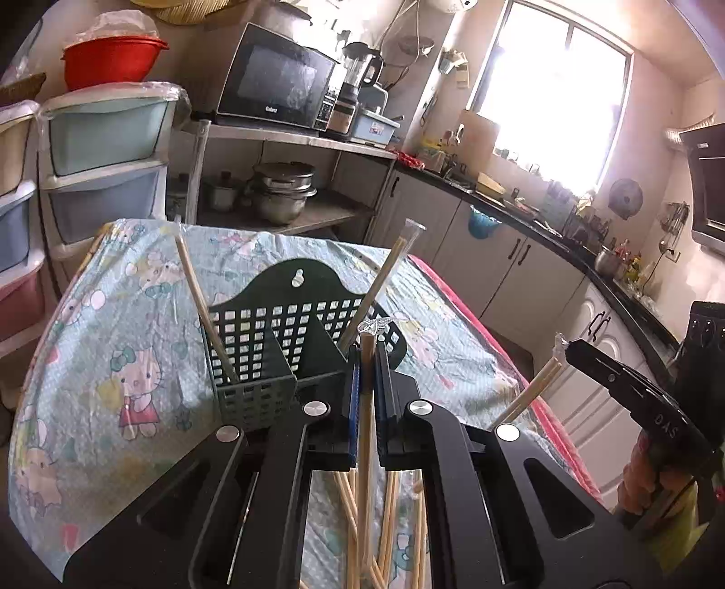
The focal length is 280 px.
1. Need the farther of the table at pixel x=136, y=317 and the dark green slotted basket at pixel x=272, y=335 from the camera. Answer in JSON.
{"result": "table"}
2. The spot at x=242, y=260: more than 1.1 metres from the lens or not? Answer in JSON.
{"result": false}
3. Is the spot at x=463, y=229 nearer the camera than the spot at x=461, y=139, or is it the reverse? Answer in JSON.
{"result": "spot at x=463, y=229"}
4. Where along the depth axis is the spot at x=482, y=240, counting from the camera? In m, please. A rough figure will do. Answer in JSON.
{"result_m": 1.4}
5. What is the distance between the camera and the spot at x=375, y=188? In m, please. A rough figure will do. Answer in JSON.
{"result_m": 1.6}
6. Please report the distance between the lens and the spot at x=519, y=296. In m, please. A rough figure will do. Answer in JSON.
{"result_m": 1.4}
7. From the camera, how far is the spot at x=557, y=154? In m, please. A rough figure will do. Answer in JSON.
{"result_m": 1.5}
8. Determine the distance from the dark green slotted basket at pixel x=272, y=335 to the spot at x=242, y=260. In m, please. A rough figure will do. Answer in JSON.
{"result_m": 0.3}
